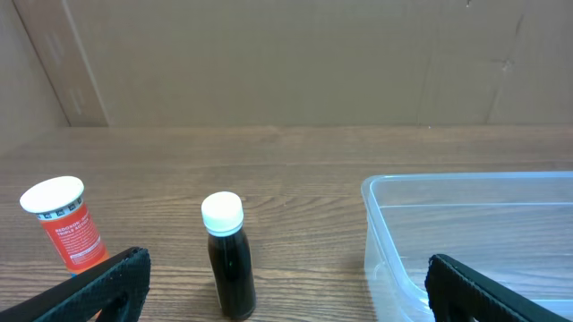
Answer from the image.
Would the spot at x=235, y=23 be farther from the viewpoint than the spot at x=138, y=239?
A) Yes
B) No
A)
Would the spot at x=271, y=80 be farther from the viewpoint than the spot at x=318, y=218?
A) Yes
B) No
A)
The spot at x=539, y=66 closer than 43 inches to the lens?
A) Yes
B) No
A)
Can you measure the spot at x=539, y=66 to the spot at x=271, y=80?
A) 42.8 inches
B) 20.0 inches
B)
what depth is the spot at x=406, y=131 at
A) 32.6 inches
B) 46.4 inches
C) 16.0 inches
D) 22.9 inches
D)
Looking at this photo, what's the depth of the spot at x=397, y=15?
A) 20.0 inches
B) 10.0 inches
A)
